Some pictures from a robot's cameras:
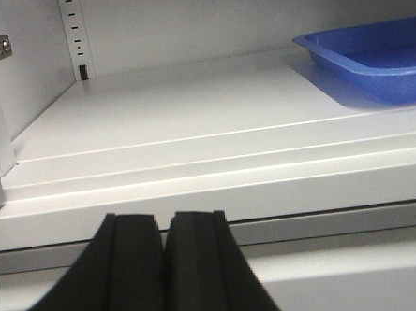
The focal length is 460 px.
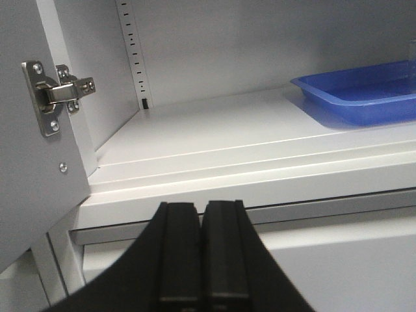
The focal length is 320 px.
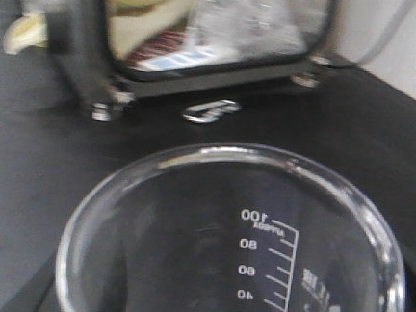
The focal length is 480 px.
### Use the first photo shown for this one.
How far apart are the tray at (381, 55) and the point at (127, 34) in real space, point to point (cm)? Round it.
It comes to 35 cm.

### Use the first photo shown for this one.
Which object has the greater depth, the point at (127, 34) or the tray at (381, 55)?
Probably the point at (127, 34).

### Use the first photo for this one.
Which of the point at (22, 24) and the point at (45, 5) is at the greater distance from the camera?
The point at (45, 5) sits farther back.

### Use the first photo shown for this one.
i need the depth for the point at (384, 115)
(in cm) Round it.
35 cm from the camera.

